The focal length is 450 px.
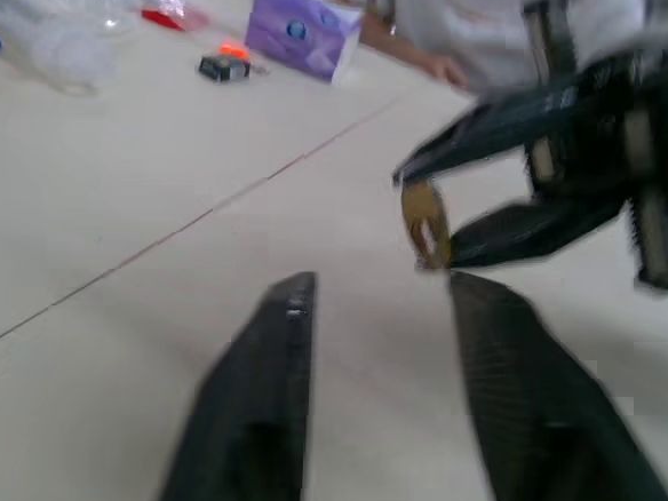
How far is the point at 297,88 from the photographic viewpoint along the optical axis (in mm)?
493

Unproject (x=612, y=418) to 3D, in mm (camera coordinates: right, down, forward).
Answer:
(43, 26, 68)

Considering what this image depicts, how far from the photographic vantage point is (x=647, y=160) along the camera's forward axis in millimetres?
133

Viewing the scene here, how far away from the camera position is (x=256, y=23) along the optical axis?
519mm

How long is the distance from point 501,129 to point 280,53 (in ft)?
1.544

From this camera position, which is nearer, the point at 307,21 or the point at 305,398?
the point at 305,398

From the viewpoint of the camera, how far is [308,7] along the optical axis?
1.680ft

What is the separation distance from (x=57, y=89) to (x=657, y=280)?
0.387 meters

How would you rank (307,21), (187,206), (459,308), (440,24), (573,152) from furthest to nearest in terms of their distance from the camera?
1. (440,24)
2. (307,21)
3. (187,206)
4. (573,152)
5. (459,308)

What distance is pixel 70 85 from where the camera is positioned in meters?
0.341

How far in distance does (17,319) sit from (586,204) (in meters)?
0.224

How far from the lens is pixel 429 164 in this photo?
0.372 feet

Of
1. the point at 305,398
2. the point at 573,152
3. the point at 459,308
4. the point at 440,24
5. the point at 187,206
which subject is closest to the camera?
the point at 305,398

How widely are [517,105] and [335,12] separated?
0.484 meters

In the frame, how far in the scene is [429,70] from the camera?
2.590 ft

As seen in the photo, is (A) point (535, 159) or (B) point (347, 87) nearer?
(A) point (535, 159)

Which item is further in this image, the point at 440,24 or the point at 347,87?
the point at 440,24

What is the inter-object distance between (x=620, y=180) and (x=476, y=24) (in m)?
0.818

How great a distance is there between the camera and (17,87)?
1.052 feet

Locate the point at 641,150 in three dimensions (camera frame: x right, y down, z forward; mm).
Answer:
(93, -30, 133)

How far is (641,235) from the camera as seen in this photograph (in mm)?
144

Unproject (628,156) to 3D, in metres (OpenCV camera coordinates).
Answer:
(0.092, -0.030, 0.138)

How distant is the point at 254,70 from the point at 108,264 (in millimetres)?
337
